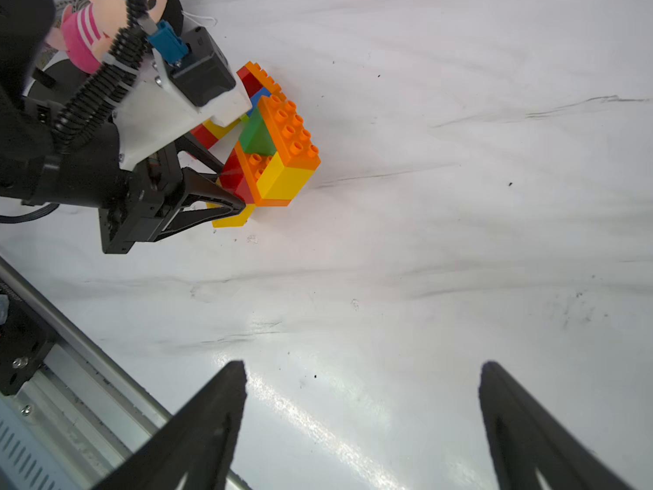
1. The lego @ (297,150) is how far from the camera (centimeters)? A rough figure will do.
around 22cm
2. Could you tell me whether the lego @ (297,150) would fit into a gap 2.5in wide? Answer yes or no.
yes
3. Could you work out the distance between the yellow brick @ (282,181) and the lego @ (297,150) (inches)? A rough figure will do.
around 1in
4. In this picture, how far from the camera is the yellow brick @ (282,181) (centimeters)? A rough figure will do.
around 24cm
